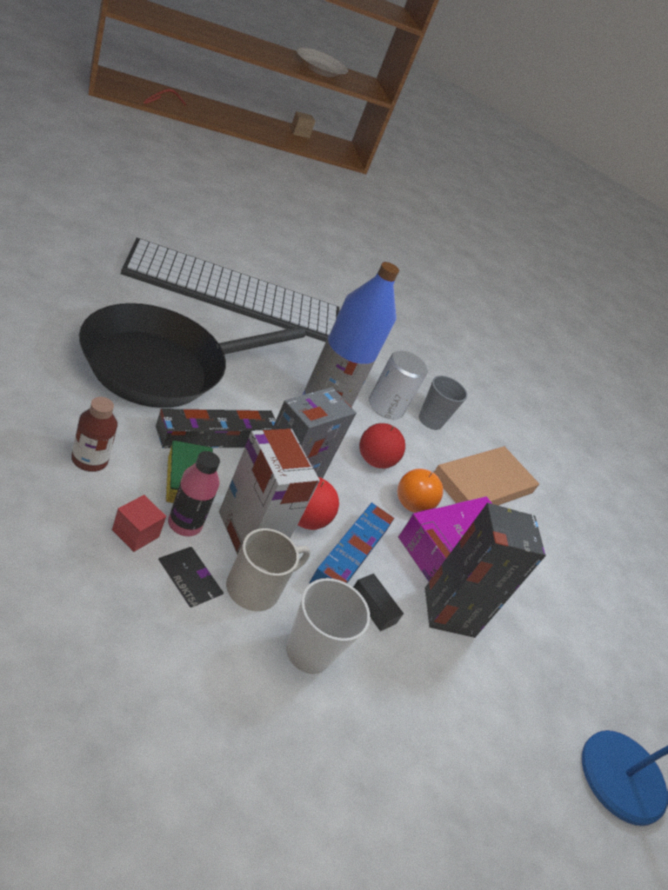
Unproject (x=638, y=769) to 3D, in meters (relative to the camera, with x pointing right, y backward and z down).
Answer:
(0.401, -1.031, 0.428)

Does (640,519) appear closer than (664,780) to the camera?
No

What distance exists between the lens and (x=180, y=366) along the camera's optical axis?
1338mm

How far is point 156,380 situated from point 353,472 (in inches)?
14.13

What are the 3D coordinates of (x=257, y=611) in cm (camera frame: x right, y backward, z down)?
(-10.1, -104.1, 22.1)

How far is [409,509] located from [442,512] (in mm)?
66

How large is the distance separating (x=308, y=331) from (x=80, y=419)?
0.592 metres

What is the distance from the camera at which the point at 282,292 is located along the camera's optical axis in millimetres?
1606

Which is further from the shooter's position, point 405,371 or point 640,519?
point 640,519

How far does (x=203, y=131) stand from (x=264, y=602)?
4.882 feet

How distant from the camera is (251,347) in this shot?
4.535 ft

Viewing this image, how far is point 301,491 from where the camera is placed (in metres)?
1.014

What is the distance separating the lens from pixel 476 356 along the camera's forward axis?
1.739 metres

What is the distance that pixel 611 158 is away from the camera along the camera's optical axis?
10.344ft

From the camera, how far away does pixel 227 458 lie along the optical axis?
1.226 metres

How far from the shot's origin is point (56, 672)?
88.3 cm

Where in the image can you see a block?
[138,522]

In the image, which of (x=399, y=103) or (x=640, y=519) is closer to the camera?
(x=640, y=519)
